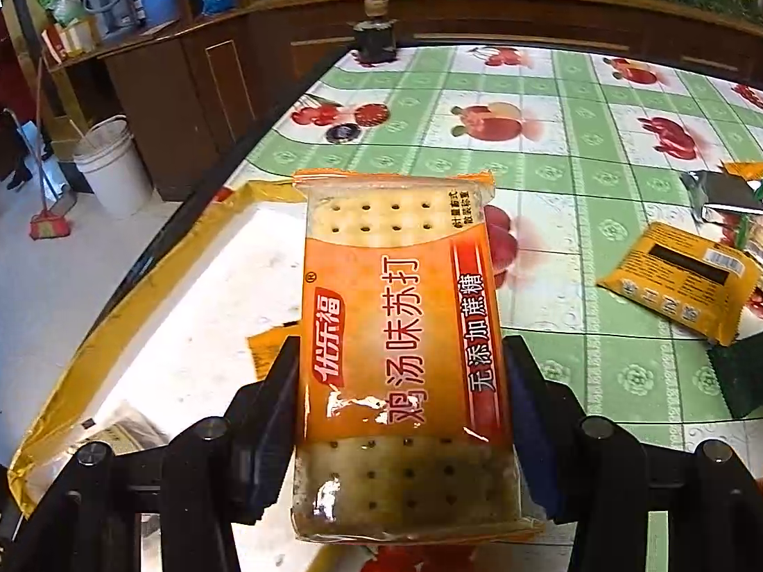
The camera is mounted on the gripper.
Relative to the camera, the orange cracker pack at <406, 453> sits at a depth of 9.1cm.
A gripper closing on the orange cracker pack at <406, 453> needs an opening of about 5.1cm.
